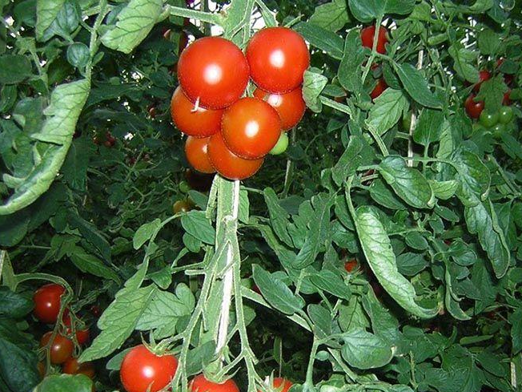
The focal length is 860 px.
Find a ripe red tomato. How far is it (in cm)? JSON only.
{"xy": [213, 72], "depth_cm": 61.7}
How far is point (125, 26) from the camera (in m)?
0.570
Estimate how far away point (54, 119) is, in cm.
54.5
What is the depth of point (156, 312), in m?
0.695
